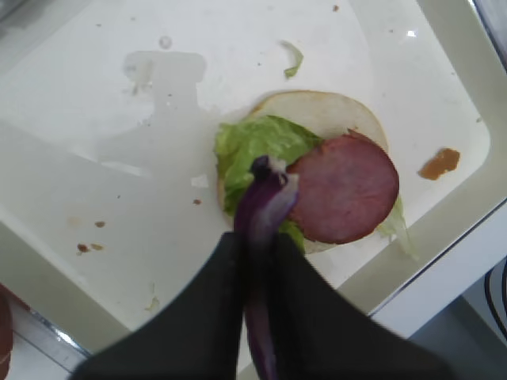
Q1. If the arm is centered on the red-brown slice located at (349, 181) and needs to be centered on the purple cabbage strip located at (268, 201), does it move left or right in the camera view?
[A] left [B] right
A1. A

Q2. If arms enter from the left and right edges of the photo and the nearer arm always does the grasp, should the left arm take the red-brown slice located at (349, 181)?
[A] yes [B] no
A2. B

